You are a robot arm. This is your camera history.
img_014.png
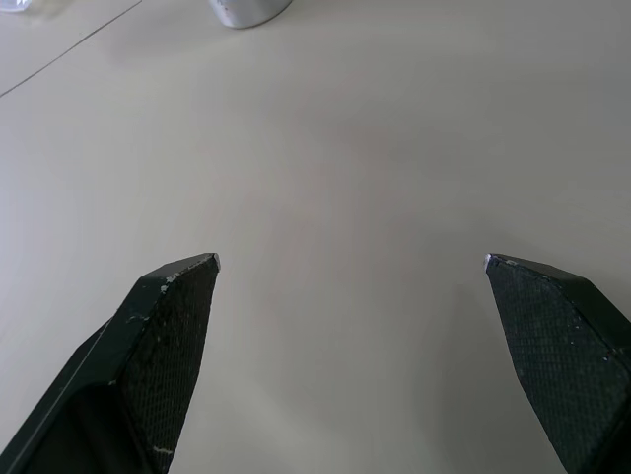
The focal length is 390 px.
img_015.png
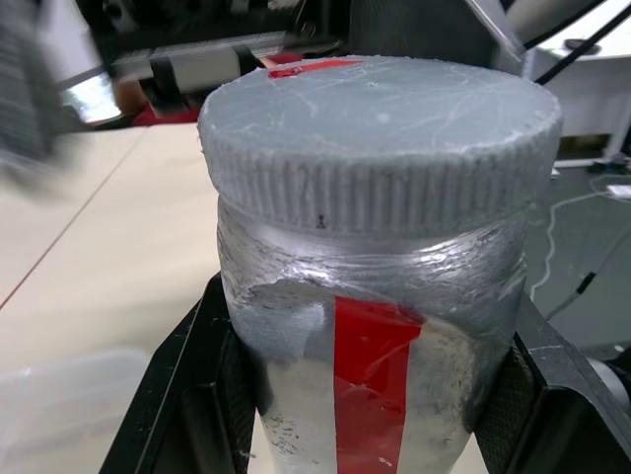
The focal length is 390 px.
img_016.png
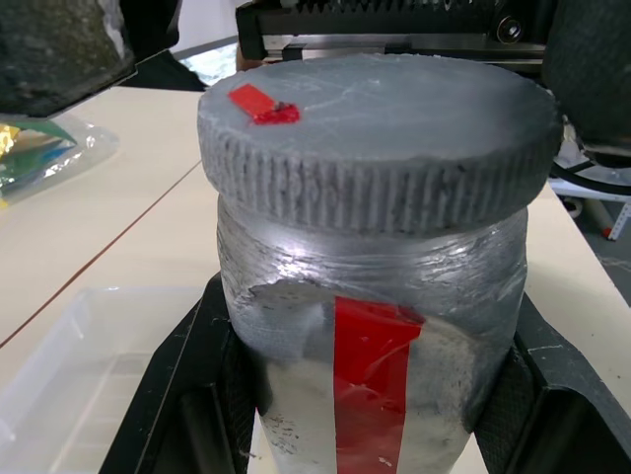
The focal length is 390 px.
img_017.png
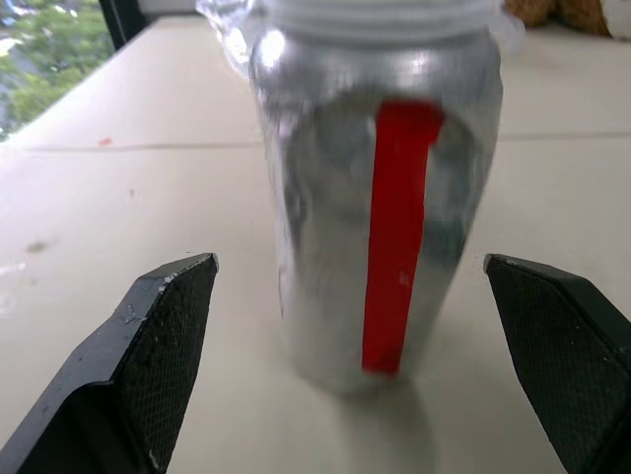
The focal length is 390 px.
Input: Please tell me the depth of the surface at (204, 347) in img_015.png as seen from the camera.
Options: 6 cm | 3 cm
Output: 6 cm
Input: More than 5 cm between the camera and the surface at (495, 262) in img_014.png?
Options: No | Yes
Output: Yes
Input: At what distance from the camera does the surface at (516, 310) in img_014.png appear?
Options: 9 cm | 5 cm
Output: 9 cm
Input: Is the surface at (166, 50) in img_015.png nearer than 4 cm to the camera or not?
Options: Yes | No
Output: No
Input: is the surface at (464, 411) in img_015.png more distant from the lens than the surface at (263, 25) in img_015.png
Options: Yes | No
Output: No
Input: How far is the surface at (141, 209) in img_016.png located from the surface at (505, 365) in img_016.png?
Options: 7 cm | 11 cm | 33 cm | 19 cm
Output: 33 cm
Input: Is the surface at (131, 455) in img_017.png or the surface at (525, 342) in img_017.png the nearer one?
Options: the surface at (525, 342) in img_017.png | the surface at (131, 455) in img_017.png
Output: the surface at (131, 455) in img_017.png
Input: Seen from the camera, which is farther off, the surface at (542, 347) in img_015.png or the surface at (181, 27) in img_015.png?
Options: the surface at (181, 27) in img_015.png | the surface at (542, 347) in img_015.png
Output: the surface at (181, 27) in img_015.png
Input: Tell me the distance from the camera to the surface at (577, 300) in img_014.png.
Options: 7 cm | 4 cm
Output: 7 cm
